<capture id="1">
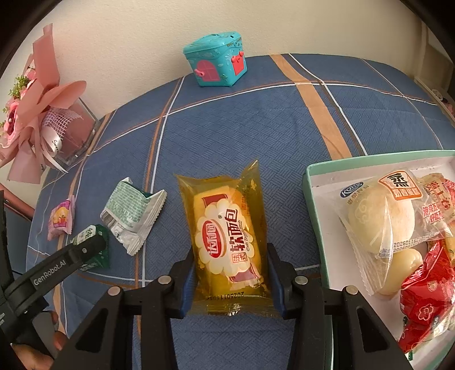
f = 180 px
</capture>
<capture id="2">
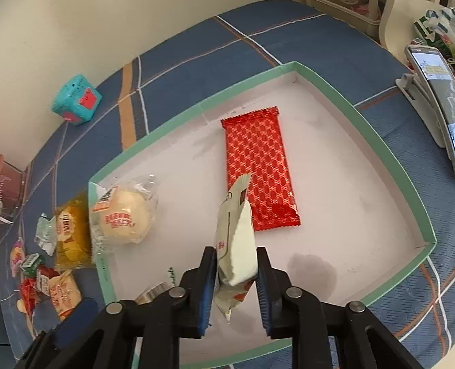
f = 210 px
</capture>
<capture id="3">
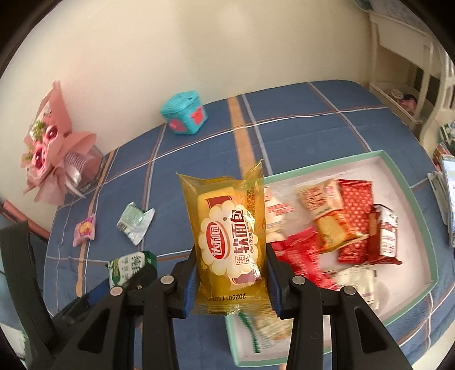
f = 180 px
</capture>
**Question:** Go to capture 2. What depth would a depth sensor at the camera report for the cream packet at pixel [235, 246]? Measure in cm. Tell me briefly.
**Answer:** Somewhere near 9.5 cm.

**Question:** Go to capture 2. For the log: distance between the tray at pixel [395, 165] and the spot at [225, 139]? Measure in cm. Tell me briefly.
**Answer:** It's about 16.9 cm.

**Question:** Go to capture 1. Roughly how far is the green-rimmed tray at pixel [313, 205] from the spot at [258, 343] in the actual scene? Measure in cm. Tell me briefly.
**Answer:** About 10.9 cm apart.

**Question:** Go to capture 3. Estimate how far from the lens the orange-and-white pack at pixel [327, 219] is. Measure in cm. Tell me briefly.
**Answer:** Around 17.2 cm.

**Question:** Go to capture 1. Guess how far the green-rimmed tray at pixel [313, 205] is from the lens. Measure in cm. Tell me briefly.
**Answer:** It's roughly 10.5 cm from the lens.

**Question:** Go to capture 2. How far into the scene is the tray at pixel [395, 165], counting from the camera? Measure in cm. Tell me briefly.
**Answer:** Roughly 13.2 cm.

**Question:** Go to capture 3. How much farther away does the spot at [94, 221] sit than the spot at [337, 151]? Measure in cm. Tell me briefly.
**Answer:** My estimate is 7.2 cm.

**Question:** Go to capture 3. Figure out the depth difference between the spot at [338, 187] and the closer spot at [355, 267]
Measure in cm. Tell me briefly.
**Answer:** My estimate is 6.0 cm.

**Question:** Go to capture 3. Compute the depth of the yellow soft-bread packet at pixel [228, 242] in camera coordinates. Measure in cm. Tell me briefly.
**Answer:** Somewhere near 9.3 cm.

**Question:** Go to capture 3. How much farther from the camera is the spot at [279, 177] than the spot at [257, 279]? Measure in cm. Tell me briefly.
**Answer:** About 14.5 cm.

